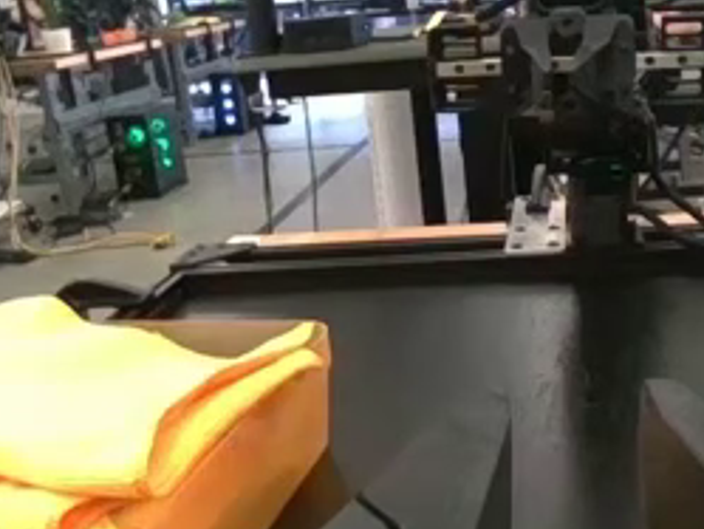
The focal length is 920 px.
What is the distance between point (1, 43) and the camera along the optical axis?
4359 mm

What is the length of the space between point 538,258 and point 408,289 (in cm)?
10.9

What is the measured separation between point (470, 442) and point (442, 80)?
0.526 metres

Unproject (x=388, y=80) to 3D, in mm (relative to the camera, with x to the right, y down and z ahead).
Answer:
(60, -276, 1389)

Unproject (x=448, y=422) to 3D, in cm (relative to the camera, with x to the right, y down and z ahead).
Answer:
(1.0, 1.6, 9.1)

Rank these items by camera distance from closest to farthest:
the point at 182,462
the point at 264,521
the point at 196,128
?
the point at 182,462
the point at 264,521
the point at 196,128

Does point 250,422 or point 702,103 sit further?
point 702,103

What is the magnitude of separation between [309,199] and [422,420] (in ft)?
12.665

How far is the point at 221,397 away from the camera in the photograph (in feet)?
1.326

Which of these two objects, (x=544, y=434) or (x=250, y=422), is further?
(x=544, y=434)

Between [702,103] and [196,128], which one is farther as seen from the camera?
[196,128]

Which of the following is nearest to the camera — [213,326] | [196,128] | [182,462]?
[182,462]

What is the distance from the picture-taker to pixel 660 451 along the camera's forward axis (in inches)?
3.56

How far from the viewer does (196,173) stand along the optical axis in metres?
5.370

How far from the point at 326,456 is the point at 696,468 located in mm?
432

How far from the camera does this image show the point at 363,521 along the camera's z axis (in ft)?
0.233

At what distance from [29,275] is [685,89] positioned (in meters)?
3.721

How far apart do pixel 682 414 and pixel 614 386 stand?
0.452 meters

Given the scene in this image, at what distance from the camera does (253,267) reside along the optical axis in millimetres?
823

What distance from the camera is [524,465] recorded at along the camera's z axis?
456mm

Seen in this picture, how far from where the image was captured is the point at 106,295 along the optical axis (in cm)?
74.9

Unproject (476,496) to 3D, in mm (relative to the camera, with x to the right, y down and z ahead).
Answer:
(10, 19, 74)

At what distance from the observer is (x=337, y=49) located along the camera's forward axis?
1447 millimetres
